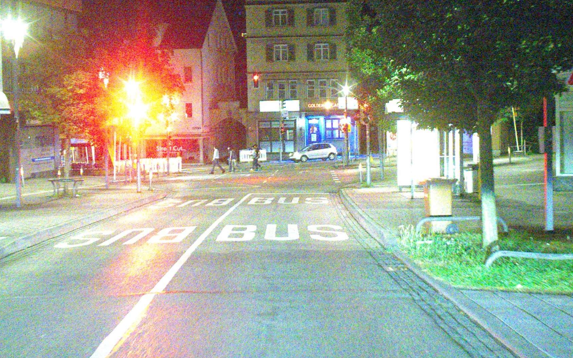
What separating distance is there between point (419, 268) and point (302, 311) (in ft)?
14.0

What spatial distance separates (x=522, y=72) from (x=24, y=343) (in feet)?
26.0

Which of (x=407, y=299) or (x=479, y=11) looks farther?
(x=479, y=11)

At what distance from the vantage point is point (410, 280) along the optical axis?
45.5 ft

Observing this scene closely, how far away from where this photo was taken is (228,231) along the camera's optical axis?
21922 mm

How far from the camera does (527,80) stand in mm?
15173

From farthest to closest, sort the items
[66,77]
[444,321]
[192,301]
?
[66,77] → [192,301] → [444,321]

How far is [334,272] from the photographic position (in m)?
14.7

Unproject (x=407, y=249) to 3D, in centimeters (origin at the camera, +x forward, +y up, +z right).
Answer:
(1726, -105, 182)

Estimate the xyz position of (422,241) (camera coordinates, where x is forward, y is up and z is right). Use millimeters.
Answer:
(17308, -931, 2052)

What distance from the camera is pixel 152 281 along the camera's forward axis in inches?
547

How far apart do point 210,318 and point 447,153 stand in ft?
68.6

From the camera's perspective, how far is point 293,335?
9.62 metres

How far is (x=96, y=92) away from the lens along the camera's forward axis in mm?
37270

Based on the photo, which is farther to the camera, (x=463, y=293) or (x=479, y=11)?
(x=479, y=11)

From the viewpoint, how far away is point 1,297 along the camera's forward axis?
509 inches

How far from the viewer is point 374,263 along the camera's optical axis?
15698 millimetres

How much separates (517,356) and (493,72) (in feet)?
22.8

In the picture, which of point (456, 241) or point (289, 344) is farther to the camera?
point (456, 241)

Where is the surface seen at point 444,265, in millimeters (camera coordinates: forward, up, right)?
(14487, -1075, 1988)

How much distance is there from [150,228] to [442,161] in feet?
45.7

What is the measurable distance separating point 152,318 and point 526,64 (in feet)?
22.6

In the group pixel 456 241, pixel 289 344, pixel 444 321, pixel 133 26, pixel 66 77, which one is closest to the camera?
pixel 289 344
